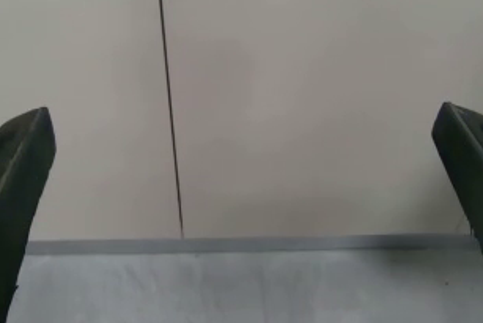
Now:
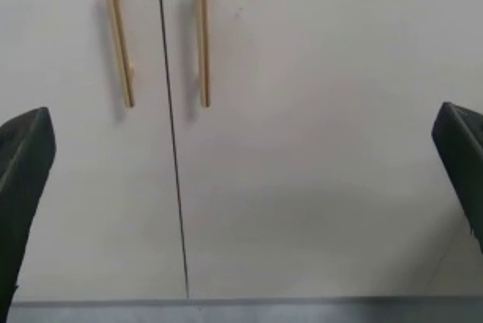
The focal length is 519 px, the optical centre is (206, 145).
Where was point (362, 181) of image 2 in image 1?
[390, 74]
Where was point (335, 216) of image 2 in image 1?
[356, 124]
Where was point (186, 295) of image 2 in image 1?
[180, 234]
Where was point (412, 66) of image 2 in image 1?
out of view
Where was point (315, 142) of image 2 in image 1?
[335, 15]
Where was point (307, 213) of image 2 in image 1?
[323, 119]
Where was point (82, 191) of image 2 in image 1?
[53, 84]
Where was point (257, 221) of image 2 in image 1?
[263, 130]
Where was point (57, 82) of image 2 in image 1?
out of view
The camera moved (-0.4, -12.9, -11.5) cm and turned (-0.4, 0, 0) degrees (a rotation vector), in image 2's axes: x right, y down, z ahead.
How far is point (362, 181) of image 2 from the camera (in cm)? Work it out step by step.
Match in image 1: (390, 74)
Lens distortion: small
With the camera's turn undone = (390, 74) rotated by (0.4, 0, 0) degrees = (390, 70)
Shift in y = 70 - 181 = -111 px
Pixels from centre = 70 - 145 = -75 px
Depth = (focal length * move down - pixels from centre * move ahead) / shift = (519 * (-12.9) - (-75) * (-11.5)) / (-111) = (-6695.1 - 862.5) / (-111) = -7557.6 / (-111) = 68.1 cm
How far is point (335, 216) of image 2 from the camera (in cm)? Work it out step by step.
Match in image 1: (356, 124)
Lens distortion: small
With the camera's turn undone = (356, 124) rotated by (0.4, 0, 0) degrees = (356, 120)
Shift in y = 120 - 216 = -96 px
Pixels from centre = 120 - 145 = -25 px
Depth = (focal length * move down - pixels from centre * move ahead) / shift = (519 * (-12.9) - (-25) * (-11.5)) / (-96) = (-6695.1 - 287.5) / (-96) = -6982.6 / (-96) = 72.7 cm
